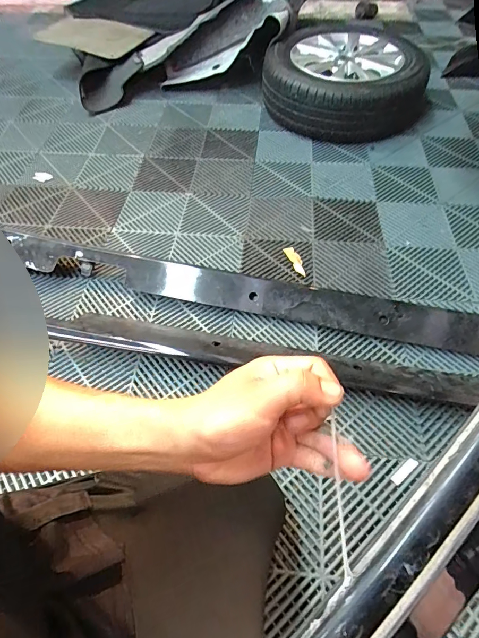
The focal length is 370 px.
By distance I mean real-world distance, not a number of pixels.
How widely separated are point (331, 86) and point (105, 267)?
3.068ft

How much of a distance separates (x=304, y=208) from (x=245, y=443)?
1.018 meters

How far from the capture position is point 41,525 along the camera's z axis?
361mm

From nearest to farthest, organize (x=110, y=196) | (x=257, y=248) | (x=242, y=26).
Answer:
(x=257, y=248), (x=110, y=196), (x=242, y=26)

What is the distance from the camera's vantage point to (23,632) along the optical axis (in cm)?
28.0

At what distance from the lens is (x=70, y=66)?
1871mm

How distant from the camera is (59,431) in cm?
26.8

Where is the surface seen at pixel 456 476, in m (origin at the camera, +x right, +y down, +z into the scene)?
(0.148, 0.108, 0.252)

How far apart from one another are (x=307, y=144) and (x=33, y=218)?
969 millimetres

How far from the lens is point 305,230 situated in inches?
42.49

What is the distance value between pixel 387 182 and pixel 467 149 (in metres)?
0.344

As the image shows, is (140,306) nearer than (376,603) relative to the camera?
No

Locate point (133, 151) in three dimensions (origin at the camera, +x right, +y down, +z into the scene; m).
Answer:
(-0.381, -0.604, 1.329)

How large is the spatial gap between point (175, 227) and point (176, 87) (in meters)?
1.069

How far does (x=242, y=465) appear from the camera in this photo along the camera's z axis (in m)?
0.260

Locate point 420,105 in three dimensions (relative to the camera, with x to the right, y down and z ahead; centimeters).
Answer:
(66.2, -78.0, 134.9)

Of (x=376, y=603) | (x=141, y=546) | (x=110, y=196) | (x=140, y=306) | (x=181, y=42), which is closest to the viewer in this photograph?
(x=376, y=603)

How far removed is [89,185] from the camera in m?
1.291

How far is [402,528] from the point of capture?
24.7 centimetres

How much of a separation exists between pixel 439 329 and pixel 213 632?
70.7 cm

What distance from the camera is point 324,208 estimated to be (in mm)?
1144

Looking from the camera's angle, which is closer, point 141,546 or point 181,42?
point 141,546

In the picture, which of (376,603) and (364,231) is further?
(364,231)
